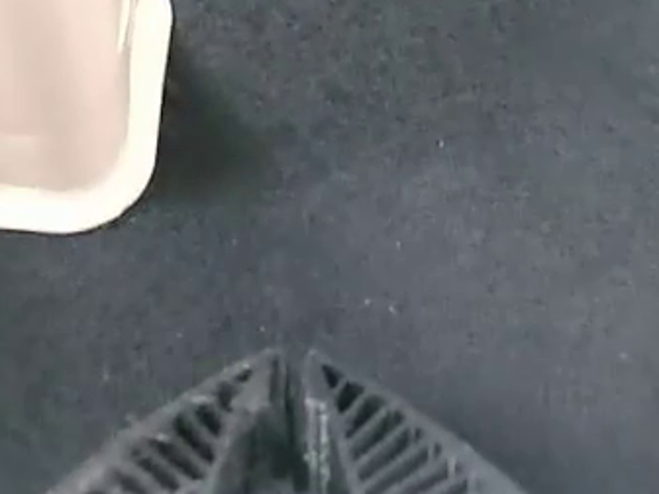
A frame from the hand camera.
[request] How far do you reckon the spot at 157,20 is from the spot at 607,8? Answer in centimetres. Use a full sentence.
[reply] A string stretched from the spot at 157,20 to the spot at 607,8 would measure 10.3 cm.
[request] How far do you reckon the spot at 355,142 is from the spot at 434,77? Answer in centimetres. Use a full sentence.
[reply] The vector from the spot at 355,142 to the spot at 434,77 has a length of 2.5 cm.
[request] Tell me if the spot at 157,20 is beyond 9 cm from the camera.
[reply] Yes
